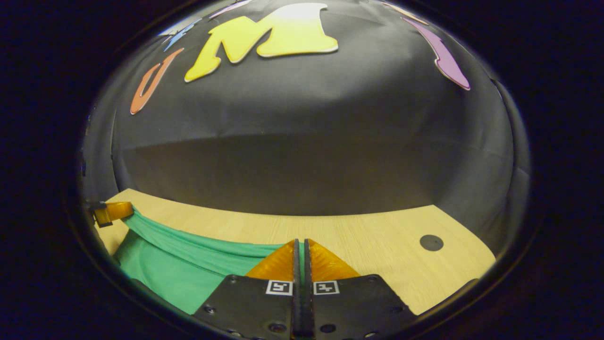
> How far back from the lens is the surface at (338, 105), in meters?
The camera is 0.201 m from the surface at (338, 105).
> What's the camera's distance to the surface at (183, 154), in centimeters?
24.1 cm, roughly.
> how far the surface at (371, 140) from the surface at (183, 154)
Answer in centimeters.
The distance is about 36.3 cm.
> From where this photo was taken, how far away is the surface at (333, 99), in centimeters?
Close to 19.7 cm.
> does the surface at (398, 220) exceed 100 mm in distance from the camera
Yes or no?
yes
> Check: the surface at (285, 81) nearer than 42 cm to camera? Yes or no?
yes
